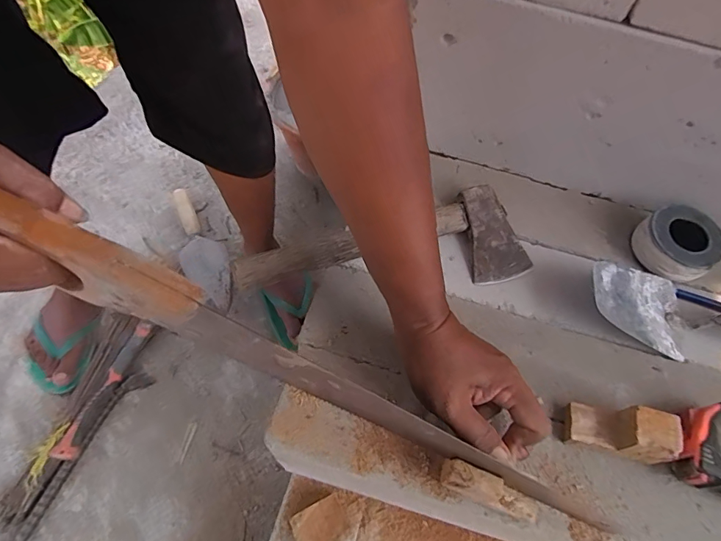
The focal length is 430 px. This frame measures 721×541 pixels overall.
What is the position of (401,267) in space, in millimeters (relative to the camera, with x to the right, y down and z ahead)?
(32, -2, 328)

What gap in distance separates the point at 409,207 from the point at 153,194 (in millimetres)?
878

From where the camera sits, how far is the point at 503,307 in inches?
18.33

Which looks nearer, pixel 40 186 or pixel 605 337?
pixel 40 186

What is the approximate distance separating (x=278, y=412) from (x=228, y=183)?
1.364ft

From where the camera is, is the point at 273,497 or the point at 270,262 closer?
the point at 270,262

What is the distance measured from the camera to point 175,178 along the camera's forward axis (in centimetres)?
103.9

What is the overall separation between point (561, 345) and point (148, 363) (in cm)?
71.5

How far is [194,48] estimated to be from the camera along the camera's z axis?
48.0cm

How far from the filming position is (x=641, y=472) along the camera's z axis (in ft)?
1.265

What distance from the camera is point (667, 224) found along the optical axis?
1.573ft

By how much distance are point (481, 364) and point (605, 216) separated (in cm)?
32.4

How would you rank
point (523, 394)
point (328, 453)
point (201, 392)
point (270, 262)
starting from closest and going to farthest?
point (523, 394)
point (328, 453)
point (270, 262)
point (201, 392)

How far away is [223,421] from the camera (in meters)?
0.772

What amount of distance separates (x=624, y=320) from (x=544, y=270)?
0.098 m

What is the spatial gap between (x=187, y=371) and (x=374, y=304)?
1.675 ft

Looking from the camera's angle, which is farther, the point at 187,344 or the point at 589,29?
the point at 187,344

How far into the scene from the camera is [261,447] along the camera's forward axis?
0.750 metres

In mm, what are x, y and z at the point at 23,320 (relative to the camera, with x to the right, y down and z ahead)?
(-632, 93, 844)

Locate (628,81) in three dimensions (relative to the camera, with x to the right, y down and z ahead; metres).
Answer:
(0.268, -0.190, 0.421)

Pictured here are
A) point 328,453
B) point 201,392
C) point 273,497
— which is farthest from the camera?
point 201,392

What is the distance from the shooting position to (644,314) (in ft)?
1.436

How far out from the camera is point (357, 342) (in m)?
0.438
